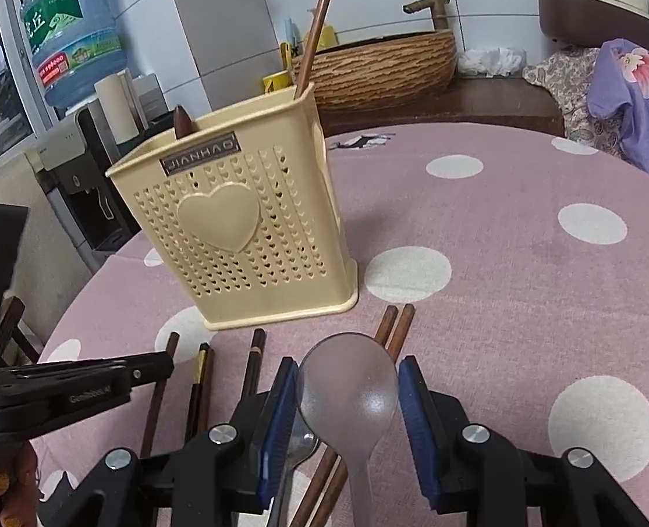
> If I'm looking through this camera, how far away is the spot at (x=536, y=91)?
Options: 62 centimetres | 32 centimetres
62 centimetres
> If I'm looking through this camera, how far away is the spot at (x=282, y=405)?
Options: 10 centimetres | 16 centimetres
10 centimetres
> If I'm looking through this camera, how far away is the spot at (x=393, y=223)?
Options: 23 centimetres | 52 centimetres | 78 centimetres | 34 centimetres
34 centimetres
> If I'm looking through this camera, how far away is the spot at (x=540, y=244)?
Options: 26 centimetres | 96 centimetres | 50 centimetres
26 centimetres
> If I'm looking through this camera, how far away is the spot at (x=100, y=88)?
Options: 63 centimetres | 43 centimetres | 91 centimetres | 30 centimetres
63 centimetres
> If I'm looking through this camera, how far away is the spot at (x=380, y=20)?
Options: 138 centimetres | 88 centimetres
88 centimetres
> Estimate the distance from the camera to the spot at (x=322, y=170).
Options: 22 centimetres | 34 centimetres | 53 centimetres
22 centimetres
